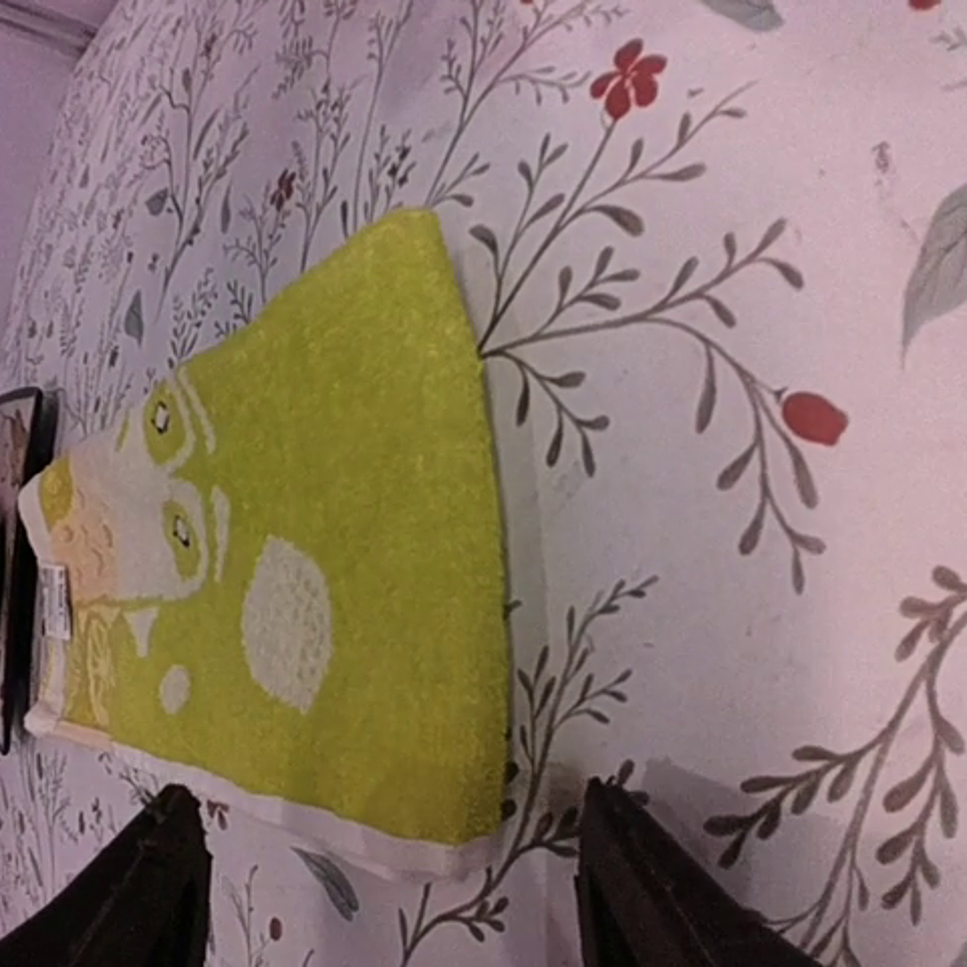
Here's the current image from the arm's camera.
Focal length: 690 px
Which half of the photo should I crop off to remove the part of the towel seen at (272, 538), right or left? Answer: Left
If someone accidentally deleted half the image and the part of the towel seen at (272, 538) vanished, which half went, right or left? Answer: Left
